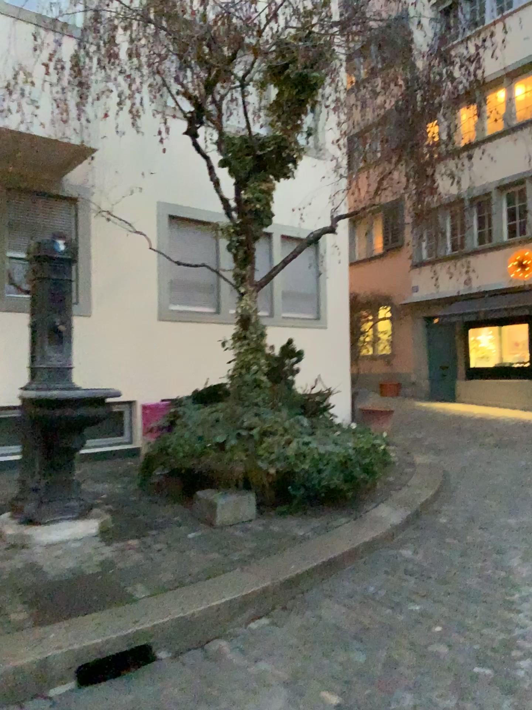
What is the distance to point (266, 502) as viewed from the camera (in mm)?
4801

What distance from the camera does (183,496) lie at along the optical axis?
4.92m

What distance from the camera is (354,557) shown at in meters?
4.01

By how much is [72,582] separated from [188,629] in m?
0.69

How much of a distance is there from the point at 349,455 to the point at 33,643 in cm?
286

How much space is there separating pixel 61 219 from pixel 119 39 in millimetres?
1524

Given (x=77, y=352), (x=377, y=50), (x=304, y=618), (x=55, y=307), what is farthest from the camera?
(x=77, y=352)

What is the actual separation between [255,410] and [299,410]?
0.39m

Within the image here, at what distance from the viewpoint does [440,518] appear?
15.3ft

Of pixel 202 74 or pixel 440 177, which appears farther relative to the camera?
pixel 440 177

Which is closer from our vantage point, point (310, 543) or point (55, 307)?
point (310, 543)

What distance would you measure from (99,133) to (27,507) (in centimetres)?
267

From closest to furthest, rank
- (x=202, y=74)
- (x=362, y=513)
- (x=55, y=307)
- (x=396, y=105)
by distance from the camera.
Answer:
(x=202, y=74)
(x=396, y=105)
(x=55, y=307)
(x=362, y=513)

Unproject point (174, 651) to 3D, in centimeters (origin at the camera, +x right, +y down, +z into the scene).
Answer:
(-43, 145, 280)

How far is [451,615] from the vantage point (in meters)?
3.06

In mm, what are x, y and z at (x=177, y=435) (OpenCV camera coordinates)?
(-732, 737, 4926)

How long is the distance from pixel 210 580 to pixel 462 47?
353 centimetres

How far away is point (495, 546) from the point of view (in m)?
4.11

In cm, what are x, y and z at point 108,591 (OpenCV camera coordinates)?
(-82, 127, 306)

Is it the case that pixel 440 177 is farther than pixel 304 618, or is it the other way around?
pixel 440 177

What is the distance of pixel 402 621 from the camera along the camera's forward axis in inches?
119

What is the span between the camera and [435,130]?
13.7 ft

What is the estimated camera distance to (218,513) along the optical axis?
434 centimetres
